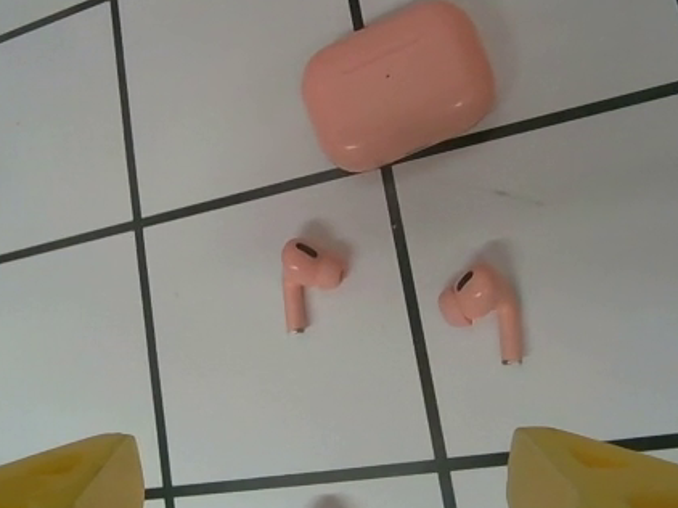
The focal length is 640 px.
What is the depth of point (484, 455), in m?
0.19
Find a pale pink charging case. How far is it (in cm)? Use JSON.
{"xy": [404, 86], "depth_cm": 19.6}
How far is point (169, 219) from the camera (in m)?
0.24
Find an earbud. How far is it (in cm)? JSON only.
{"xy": [307, 267], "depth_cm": 20.9}
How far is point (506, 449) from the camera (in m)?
0.19
